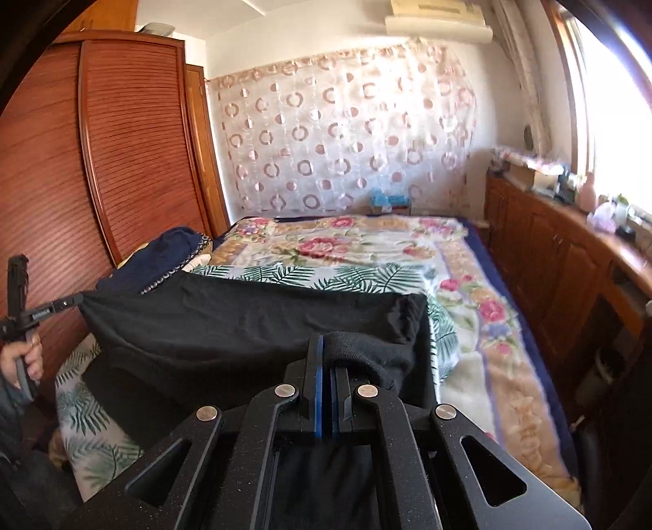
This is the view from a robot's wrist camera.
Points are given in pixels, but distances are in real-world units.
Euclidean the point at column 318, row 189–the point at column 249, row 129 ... 0.85 meters
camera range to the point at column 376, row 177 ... 1.94 meters
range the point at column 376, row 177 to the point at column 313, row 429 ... 2.12 meters
